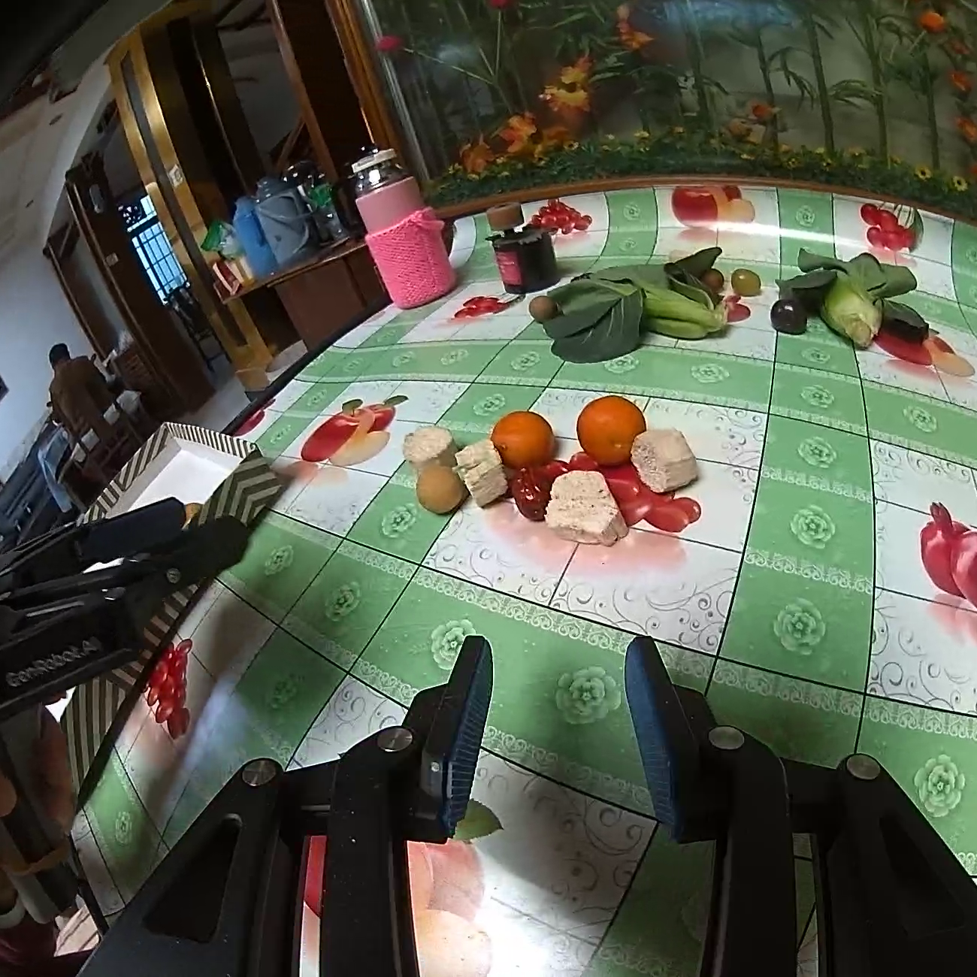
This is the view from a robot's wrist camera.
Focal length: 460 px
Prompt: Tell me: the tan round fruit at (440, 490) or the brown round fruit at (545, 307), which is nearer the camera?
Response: the tan round fruit

